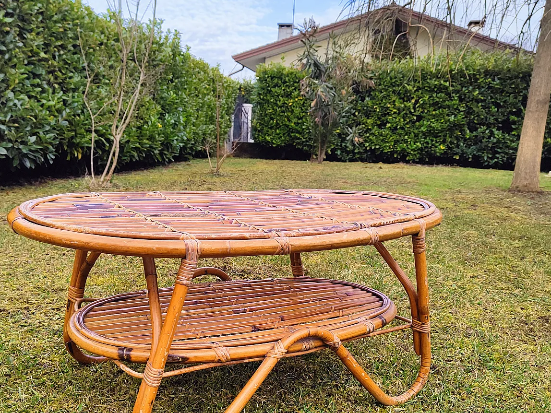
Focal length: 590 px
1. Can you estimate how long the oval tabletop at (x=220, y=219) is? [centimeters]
Maybe 85.8 centimeters.
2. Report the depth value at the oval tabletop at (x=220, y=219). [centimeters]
About 118.8 centimeters.
